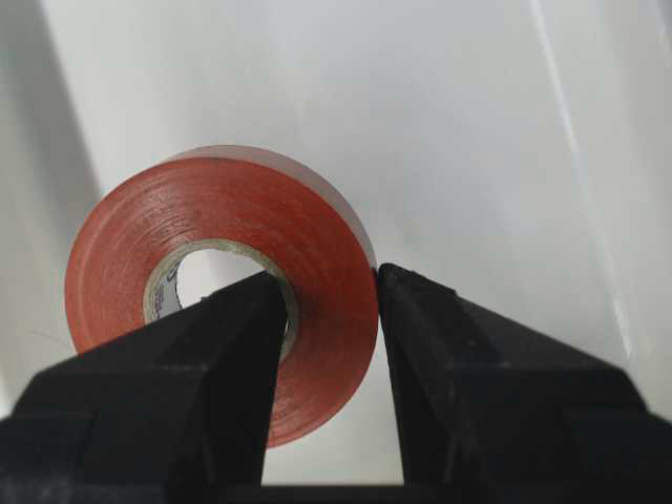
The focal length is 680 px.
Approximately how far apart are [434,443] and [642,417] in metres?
0.043

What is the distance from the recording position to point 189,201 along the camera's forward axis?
134mm

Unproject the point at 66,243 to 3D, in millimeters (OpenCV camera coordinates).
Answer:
(-84, -6, 216)

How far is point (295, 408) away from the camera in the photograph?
14.9cm

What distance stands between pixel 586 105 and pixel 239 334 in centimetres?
17.3

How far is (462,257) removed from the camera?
236mm

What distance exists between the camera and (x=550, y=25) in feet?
0.762

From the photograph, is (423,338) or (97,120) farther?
(97,120)

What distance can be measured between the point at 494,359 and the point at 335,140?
0.150 meters

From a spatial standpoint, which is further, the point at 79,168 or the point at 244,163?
the point at 79,168

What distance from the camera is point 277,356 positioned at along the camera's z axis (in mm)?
142

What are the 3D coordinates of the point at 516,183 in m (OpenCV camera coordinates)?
(0.065, -0.028, 0.239)

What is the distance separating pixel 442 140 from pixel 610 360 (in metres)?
0.100

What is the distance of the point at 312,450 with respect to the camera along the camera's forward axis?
23.0cm

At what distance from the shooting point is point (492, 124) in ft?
0.778

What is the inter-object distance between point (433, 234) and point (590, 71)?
0.248ft

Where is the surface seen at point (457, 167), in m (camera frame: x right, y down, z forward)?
(0.044, -0.033, 0.236)

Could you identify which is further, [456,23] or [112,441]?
[456,23]

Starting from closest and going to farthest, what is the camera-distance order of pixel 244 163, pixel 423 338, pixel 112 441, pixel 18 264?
pixel 112 441
pixel 423 338
pixel 244 163
pixel 18 264

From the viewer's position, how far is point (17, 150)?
211mm

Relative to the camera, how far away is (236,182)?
133 millimetres

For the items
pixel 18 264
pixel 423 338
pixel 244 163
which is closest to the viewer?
pixel 423 338

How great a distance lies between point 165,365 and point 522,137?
7.14 inches
